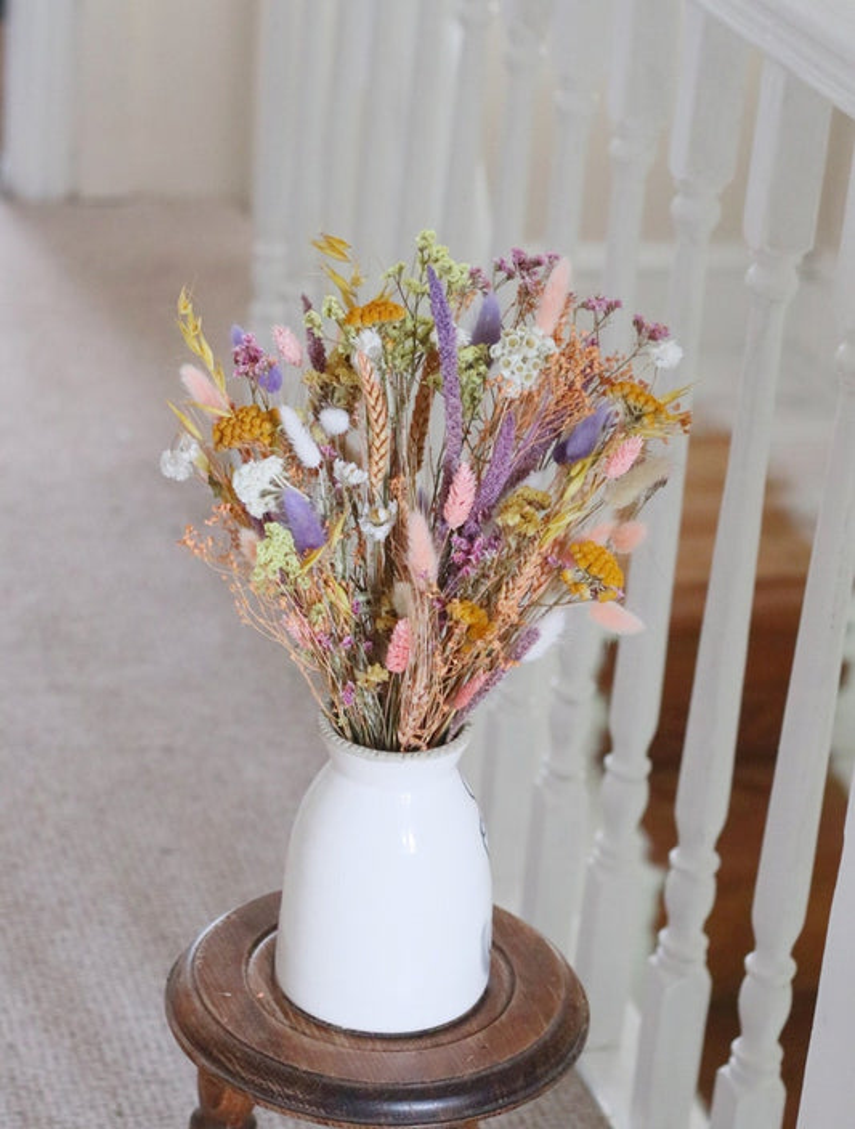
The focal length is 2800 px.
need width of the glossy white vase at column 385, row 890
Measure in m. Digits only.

0.15

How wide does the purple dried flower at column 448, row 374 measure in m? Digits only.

0.01

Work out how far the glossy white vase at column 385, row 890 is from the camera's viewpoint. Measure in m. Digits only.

1.94

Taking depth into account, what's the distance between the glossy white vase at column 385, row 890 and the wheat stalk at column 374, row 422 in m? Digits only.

0.33

